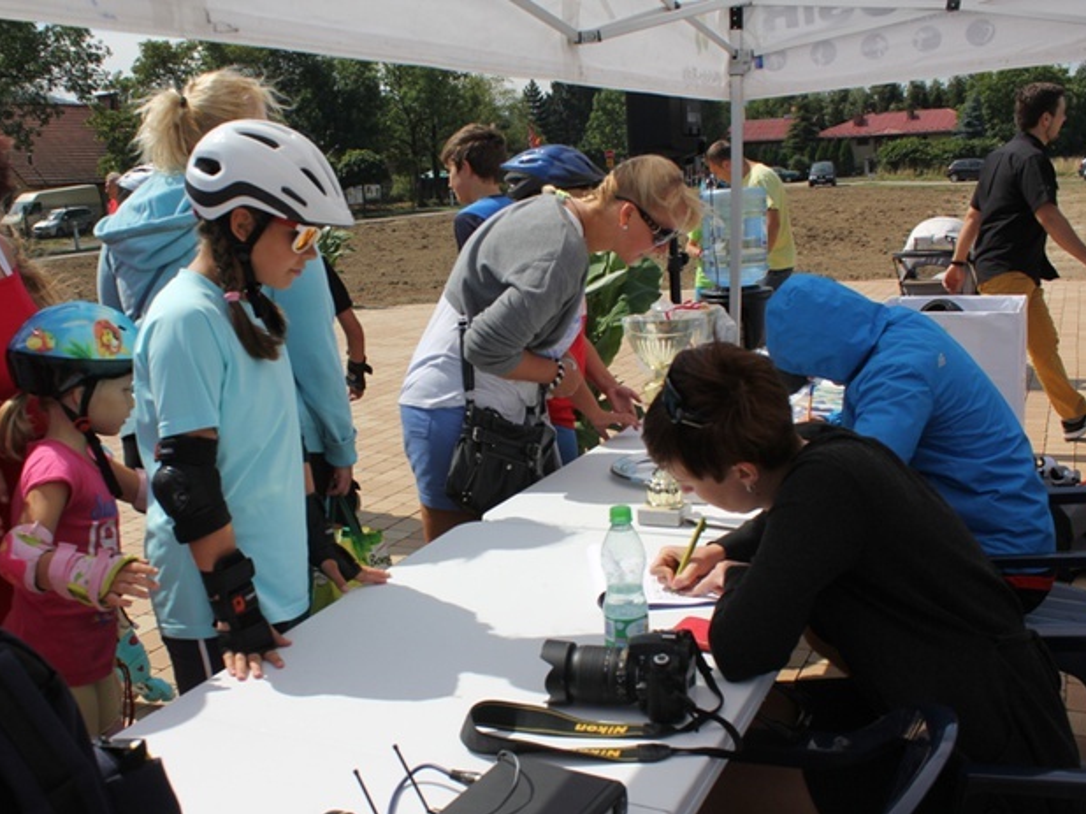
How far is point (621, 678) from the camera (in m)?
1.756
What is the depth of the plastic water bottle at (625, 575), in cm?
214.1
